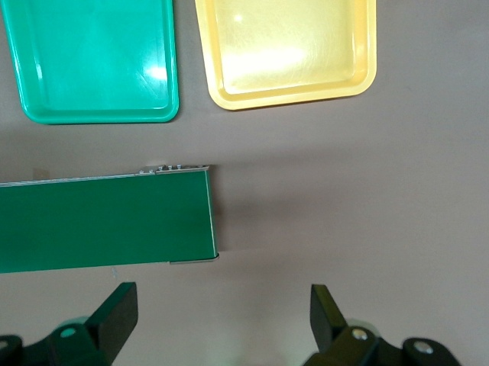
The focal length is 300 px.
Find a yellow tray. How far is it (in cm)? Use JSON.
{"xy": [273, 51], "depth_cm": 47.5}
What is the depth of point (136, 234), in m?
0.480
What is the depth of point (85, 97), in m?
0.491
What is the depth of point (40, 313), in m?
0.597
